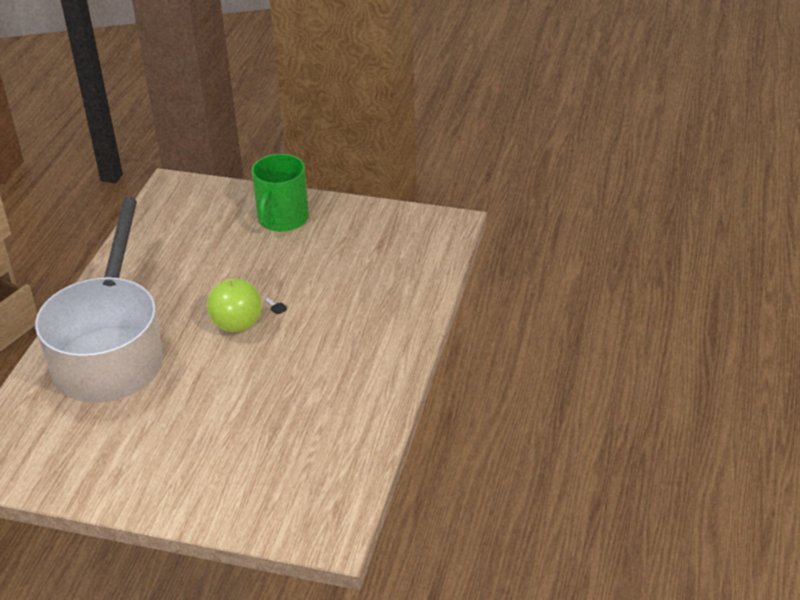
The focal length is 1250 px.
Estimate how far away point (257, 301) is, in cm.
187.0
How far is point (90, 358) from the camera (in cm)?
173.2
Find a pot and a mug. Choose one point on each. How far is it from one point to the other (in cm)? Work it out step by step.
Pot: pixel (101, 329), depth ≈ 190.5 cm
Mug: pixel (280, 192), depth ≈ 203.6 cm
Gap across the image ≈ 34.2 cm
Depth gap = 203.6 - 190.5 = 13.1 cm
Distance = √(gap across the image² + depth gap²) = √(34.2² + 13.1²) = 36.6 cm
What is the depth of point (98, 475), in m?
1.685
